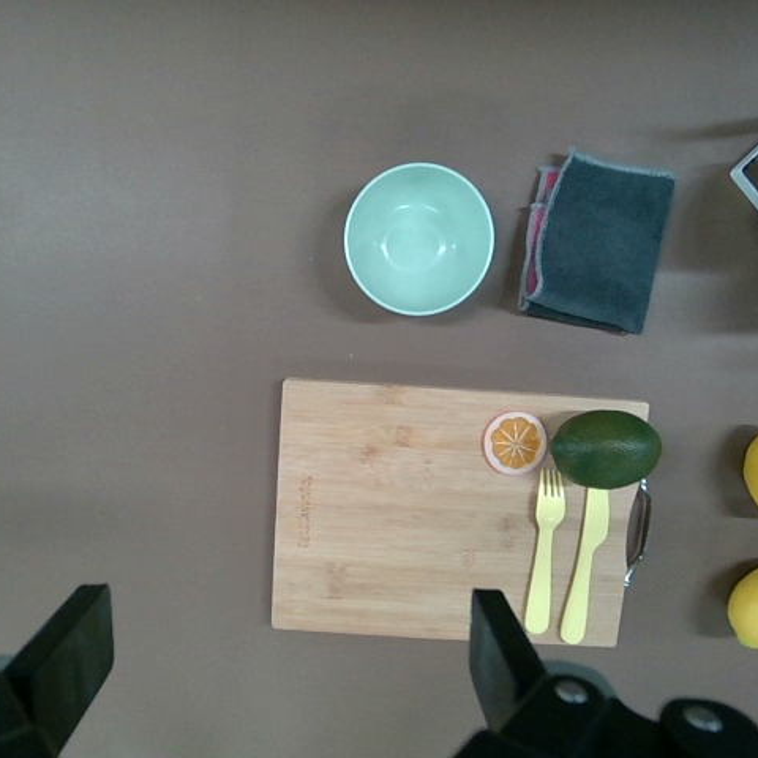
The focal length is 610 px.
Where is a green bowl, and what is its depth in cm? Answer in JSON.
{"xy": [419, 232], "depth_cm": 52.5}
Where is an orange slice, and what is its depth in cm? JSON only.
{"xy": [514, 435], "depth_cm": 54.4}
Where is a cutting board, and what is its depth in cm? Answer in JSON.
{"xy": [398, 520], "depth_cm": 56.0}
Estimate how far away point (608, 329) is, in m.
0.55
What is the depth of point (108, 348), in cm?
55.6
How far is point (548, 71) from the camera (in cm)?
52.2
